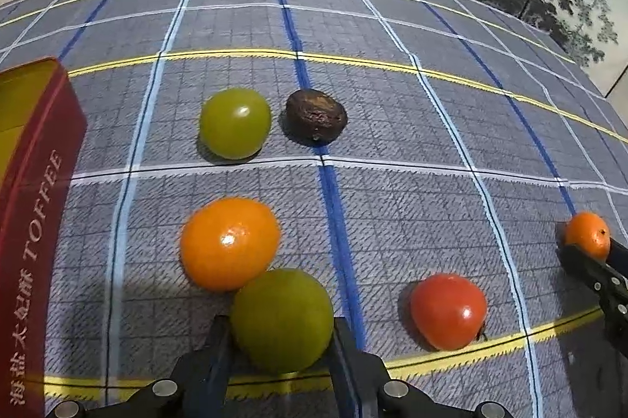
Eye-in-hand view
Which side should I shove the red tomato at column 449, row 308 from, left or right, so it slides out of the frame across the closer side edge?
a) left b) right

a

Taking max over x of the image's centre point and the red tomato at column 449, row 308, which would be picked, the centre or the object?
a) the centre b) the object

b

